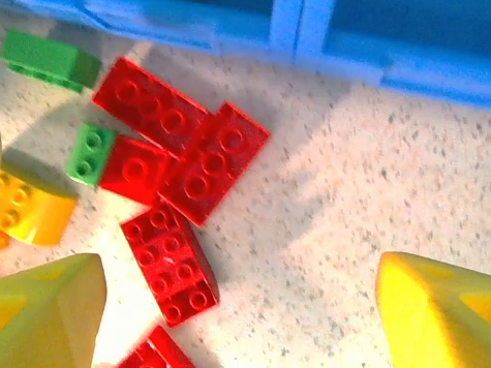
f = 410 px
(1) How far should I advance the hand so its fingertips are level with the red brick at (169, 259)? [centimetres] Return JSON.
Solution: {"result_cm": 9.6}
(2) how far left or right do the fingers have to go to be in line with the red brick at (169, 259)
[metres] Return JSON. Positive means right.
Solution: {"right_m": -0.037}
